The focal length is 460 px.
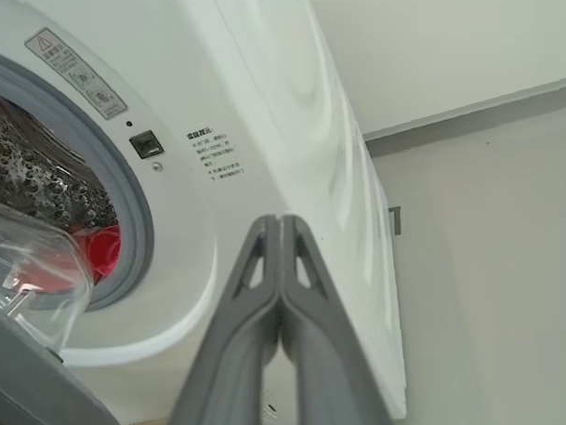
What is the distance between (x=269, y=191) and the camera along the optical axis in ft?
1.142

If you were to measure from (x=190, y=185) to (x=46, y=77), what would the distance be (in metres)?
0.132

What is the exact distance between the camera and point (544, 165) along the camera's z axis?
0.795 meters

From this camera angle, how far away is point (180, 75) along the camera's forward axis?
11.52 inches

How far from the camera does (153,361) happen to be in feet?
1.728

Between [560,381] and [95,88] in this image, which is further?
[560,381]

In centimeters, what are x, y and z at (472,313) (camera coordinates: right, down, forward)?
(25.4, 13.5, 64.2)

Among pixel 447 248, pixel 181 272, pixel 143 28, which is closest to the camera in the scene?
pixel 143 28

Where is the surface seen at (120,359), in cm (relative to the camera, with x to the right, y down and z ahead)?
(-18.8, 16.8, 53.1)

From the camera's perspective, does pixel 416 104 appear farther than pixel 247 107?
Yes

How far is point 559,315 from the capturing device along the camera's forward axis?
23.35 inches

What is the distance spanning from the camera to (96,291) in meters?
0.481

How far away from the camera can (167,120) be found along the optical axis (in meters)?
0.315

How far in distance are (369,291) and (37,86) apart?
386 mm

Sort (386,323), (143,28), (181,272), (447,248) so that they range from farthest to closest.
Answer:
(447,248) → (386,323) → (181,272) → (143,28)

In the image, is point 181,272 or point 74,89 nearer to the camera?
point 74,89

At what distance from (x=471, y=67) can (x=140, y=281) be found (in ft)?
2.295

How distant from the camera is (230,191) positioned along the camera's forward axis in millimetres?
351

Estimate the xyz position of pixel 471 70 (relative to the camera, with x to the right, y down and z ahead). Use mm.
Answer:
(344, -261, 845)

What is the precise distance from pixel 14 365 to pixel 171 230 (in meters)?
0.202

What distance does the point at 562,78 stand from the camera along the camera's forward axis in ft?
2.739

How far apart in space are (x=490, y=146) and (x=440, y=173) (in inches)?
4.18

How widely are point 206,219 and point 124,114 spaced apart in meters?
0.109
